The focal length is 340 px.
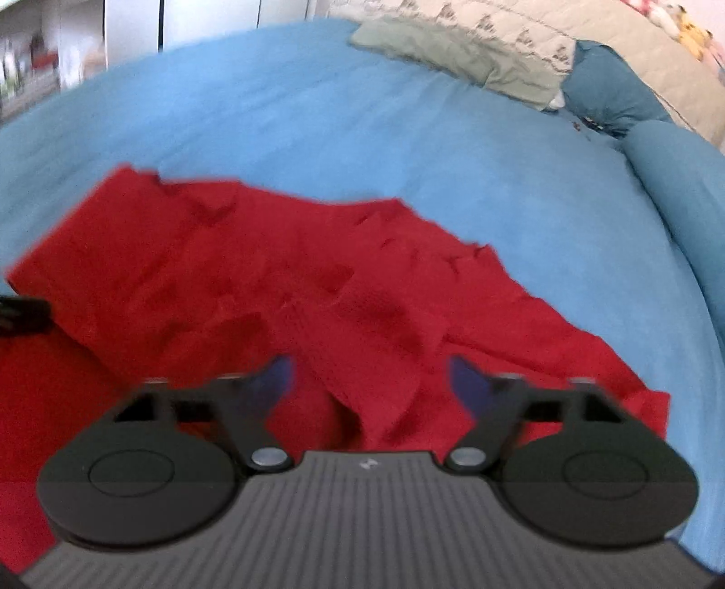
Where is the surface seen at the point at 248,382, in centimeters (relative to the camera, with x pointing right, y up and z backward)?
(-3.6, -2.9, -9.5)

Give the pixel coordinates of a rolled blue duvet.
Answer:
(680,190)

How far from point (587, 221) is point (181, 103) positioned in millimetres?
720

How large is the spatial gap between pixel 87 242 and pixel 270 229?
0.166m

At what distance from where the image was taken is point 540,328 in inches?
9.35

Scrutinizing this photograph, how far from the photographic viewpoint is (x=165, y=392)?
0.078 m

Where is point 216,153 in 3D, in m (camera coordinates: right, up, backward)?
(-0.195, 0.174, -0.378)

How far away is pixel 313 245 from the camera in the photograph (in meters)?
0.256

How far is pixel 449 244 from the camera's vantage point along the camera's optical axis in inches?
11.31

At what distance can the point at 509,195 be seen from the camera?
43.1 cm

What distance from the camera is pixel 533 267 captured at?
1.071ft

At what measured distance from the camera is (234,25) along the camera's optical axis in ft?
2.748

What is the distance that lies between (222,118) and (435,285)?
43.8cm

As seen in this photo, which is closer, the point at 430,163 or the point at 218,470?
the point at 218,470

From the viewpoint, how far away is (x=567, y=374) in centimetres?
21.5

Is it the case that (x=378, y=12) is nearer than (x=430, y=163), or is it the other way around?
(x=430, y=163)

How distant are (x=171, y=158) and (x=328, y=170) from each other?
208mm

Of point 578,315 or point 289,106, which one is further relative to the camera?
point 289,106
